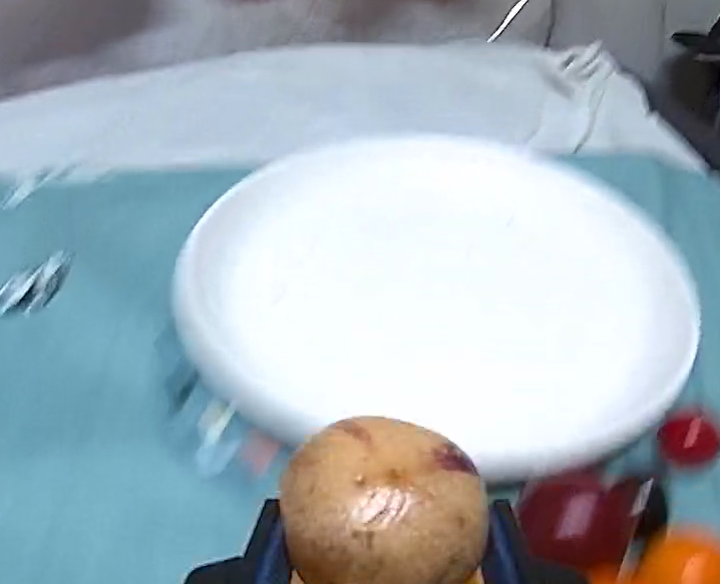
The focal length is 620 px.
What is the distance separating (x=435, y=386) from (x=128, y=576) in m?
0.15

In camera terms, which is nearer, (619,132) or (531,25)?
(619,132)

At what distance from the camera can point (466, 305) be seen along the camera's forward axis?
0.32m

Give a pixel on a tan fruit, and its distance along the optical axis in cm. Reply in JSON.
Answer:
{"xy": [382, 519], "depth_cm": 9.0}

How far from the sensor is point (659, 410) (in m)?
0.22

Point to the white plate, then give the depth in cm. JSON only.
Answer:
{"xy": [435, 294], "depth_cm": 32.1}

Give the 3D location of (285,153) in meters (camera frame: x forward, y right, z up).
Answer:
(0.462, -0.057, 0.106)

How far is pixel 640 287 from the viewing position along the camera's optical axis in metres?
0.31

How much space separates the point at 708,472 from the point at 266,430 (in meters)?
0.19

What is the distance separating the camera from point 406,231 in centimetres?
36.2

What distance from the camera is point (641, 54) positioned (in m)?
1.20

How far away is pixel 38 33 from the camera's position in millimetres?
899

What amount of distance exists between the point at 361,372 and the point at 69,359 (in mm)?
146

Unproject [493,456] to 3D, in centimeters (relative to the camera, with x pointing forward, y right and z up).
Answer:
(20.7, 4.7, -5.7)

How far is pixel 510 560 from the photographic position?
9.2 centimetres

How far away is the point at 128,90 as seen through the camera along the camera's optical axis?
550 millimetres

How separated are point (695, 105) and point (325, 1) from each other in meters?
0.85

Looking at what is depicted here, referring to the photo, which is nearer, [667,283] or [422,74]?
[667,283]

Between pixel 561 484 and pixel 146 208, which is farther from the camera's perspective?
pixel 146 208
